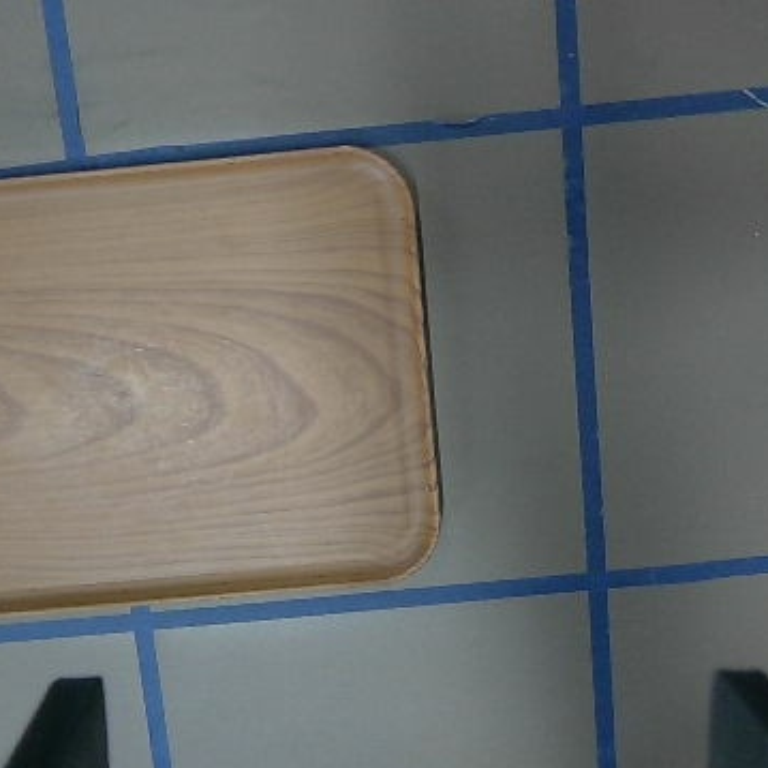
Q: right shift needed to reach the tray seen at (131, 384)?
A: No
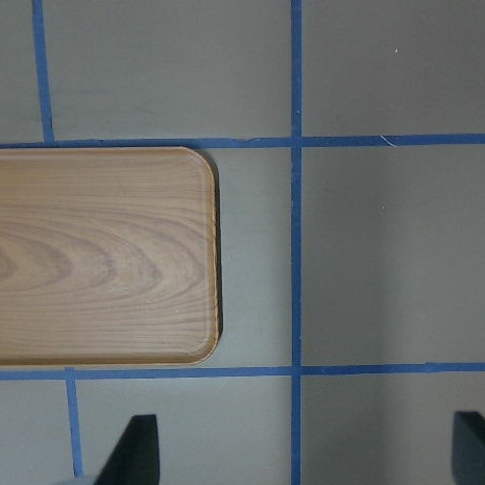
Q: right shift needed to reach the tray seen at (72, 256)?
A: No
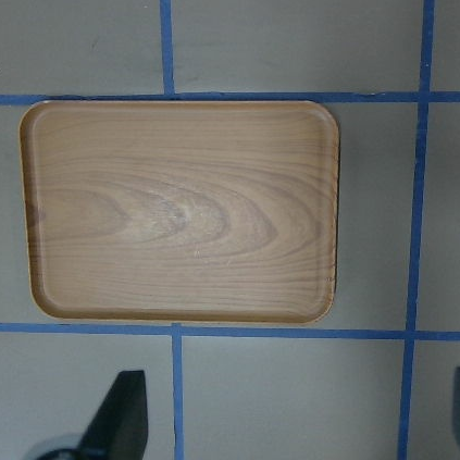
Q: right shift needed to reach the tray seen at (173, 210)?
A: No
